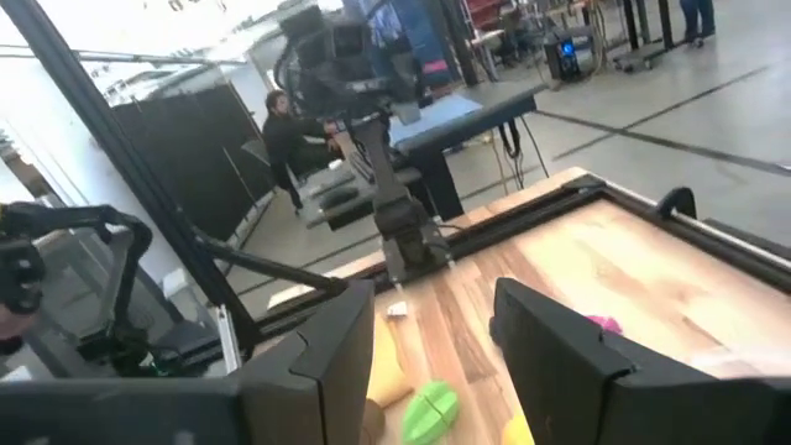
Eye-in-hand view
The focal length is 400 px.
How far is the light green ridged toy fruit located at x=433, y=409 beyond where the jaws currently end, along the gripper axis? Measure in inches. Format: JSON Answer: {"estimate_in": 9.8}
